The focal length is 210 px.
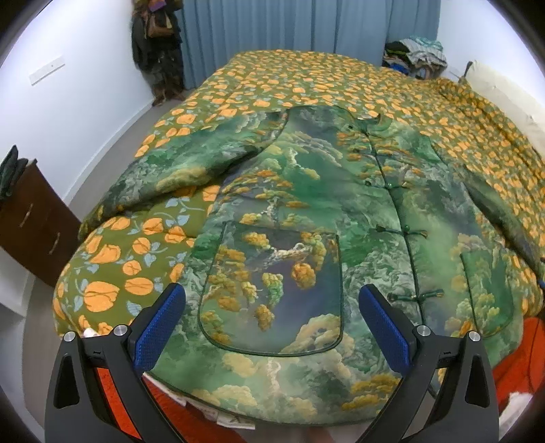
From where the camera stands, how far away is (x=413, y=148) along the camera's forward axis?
0.374 m

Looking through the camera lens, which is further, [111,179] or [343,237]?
[111,179]

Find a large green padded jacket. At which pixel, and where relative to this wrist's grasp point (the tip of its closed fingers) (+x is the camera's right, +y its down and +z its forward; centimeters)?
(326, 211), offset (7.3, -5.2, 13.5)

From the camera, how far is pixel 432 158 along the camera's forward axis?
0.352m

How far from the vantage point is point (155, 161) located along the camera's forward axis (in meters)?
0.347

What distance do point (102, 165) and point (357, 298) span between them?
1.856 metres

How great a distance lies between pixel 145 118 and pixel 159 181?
1.994 meters

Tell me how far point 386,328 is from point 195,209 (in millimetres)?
292

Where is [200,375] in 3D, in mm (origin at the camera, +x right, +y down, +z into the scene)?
(-61, 130, 140)

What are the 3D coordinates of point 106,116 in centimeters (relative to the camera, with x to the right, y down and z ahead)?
(-144.8, -95.3, 122.8)

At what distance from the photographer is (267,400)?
127mm

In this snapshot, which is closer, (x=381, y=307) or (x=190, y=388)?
(x=381, y=307)

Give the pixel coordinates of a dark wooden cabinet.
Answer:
(30,222)

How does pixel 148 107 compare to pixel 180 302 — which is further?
pixel 148 107

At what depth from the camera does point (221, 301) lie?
7.40 inches

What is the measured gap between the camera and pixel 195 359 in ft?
0.487

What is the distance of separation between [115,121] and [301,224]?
208.7 centimetres

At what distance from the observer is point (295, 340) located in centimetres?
16.3

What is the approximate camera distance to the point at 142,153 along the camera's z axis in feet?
1.337
